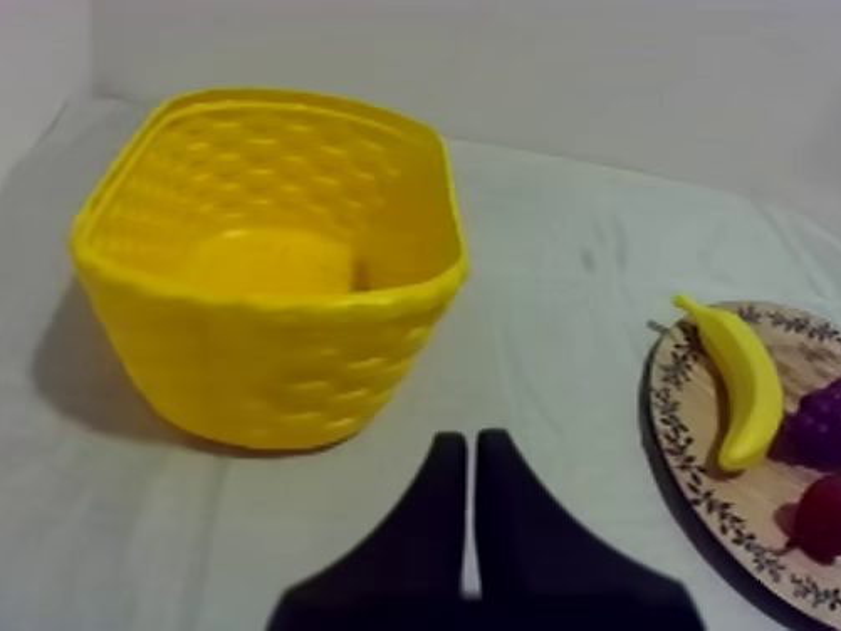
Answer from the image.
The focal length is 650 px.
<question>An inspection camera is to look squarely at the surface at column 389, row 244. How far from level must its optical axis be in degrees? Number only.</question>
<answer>17</answer>
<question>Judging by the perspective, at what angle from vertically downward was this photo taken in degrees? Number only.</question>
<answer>50</answer>
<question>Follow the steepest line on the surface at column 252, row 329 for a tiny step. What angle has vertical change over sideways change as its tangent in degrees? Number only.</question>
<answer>86</answer>
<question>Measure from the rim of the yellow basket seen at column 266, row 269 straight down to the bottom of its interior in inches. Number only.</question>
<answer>4</answer>
